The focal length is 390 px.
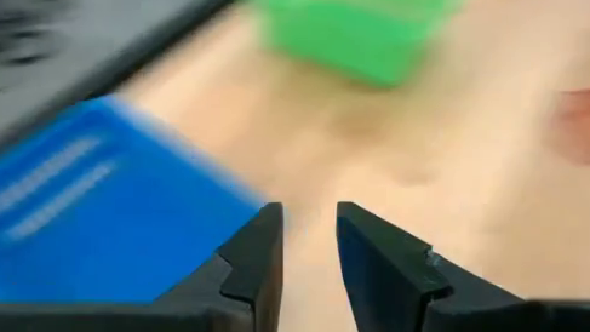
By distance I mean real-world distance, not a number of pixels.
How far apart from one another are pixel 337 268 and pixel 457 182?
0.327ft

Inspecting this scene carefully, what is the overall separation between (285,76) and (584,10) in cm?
28.9

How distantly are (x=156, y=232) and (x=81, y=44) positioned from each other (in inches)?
78.43

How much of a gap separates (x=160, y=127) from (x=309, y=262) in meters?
0.161

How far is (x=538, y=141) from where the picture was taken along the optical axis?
0.279m

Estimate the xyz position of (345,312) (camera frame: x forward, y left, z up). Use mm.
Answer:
(211, -27, -77)

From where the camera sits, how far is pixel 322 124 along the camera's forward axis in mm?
298

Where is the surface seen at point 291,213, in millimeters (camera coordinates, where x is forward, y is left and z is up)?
(250, 3, -30)

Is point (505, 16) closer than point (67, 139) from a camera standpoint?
No

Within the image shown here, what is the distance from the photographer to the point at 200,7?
38.3cm

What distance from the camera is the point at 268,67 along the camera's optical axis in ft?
1.131

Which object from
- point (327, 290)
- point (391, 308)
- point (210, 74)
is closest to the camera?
point (391, 308)

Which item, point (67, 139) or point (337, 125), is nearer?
point (67, 139)

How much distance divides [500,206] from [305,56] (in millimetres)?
190

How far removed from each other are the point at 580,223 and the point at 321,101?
185mm

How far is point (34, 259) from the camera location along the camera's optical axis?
232 mm

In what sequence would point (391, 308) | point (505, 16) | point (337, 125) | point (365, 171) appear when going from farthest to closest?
point (505, 16) > point (337, 125) > point (365, 171) > point (391, 308)

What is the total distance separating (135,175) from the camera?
264 millimetres

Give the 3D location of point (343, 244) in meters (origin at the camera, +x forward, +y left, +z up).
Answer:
(0.099, -0.012, -0.019)

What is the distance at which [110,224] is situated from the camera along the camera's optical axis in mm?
246

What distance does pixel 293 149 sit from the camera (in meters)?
0.283

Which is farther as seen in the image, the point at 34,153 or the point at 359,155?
the point at 359,155

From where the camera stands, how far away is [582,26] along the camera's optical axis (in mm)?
361
